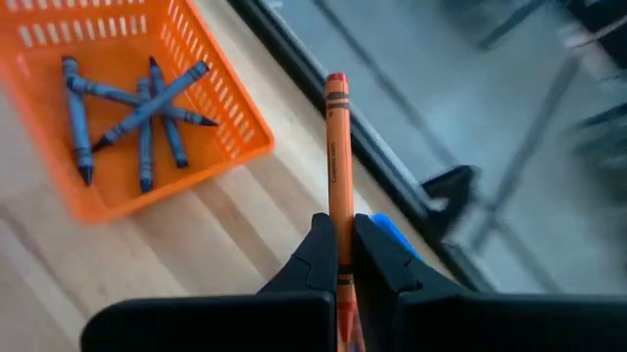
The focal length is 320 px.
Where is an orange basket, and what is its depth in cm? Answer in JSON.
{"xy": [212, 147], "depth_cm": 24.1}
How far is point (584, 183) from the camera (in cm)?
265.2
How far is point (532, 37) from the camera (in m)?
3.34
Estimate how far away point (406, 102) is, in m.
1.89
